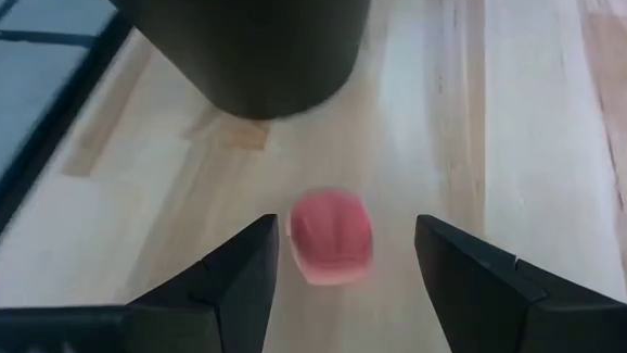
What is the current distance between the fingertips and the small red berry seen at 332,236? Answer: It measures 1.0 centimetres.
